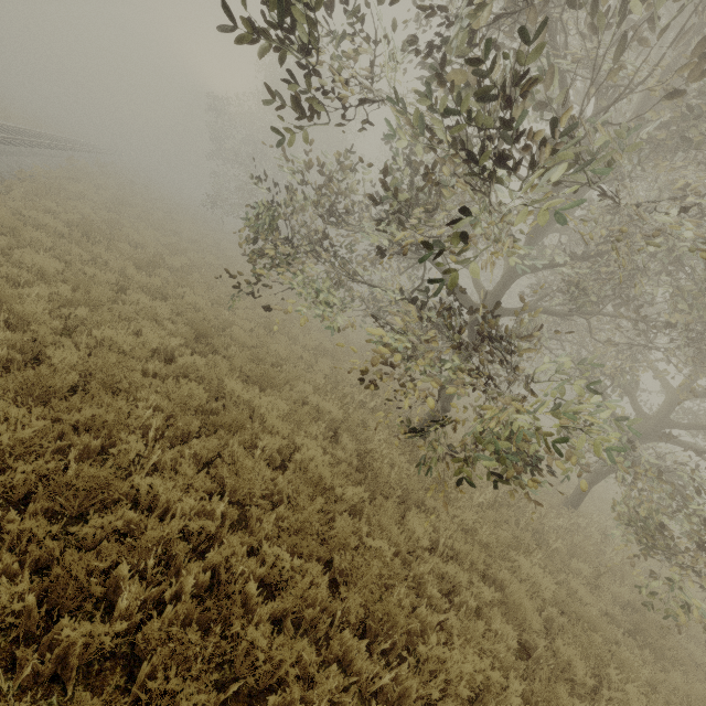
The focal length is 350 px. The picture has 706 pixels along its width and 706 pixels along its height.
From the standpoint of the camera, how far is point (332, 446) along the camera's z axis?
7.50 meters

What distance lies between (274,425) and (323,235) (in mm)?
4507

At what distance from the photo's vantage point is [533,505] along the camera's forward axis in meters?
9.06

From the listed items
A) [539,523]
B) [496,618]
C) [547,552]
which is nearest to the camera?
[496,618]

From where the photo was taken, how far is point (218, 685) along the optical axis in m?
3.15

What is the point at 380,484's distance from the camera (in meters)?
6.83

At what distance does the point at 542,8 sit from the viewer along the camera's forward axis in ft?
12.0

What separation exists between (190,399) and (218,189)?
30.7m

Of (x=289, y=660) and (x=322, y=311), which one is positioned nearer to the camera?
(x=289, y=660)

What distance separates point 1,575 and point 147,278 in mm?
8585

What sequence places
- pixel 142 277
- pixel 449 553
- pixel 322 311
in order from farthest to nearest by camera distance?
pixel 142 277, pixel 322 311, pixel 449 553

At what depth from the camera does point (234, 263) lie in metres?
20.0

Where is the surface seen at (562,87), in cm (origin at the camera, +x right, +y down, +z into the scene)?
(372, -472, 629)

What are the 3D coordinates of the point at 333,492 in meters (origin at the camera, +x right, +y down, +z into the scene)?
(-0.32, 2.33, 5.91)

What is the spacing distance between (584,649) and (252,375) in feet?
25.1

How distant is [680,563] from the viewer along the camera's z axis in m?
6.43

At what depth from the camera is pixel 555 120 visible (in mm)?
2986

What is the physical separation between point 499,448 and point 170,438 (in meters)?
4.68

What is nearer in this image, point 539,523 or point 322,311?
point 322,311

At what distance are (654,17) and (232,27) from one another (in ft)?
14.7

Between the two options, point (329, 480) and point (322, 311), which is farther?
point (322, 311)

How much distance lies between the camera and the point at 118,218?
15.5 meters

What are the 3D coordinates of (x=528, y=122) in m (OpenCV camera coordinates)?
(4.17, -5.45, 8.36)
